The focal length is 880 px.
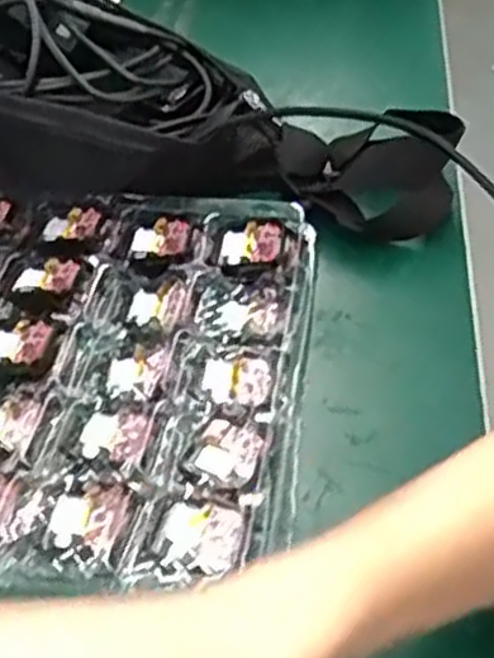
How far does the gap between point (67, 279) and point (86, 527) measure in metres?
0.155

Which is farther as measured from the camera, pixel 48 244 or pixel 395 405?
pixel 48 244

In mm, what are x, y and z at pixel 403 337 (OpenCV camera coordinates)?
(89, 4, 496)

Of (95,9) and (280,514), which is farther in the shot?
(95,9)

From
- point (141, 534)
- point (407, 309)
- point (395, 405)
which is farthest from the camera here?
point (407, 309)

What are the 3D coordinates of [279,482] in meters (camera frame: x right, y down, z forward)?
(0.015, 0.072, 0.414)

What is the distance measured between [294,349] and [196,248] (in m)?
0.086

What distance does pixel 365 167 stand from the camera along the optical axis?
1.840 feet

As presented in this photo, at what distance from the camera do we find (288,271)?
1.657ft

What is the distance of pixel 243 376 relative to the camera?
1.503ft

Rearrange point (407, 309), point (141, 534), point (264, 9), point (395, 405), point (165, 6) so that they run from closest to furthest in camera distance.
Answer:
point (141, 534)
point (395, 405)
point (407, 309)
point (165, 6)
point (264, 9)

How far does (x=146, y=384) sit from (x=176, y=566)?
4.38 inches

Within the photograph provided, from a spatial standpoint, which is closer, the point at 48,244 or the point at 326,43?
the point at 48,244

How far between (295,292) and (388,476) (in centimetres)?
12.3

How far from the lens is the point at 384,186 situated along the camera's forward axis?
0.553 meters

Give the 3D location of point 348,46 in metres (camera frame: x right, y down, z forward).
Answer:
(0.102, -0.282, 0.864)

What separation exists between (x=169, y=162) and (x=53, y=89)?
88 millimetres

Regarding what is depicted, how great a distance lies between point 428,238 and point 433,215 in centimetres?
1.5

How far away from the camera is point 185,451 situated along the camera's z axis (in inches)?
16.59

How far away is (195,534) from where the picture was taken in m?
0.388

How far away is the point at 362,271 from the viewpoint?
538 millimetres

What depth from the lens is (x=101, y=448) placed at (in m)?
0.428

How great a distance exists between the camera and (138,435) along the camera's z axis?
43.0 cm
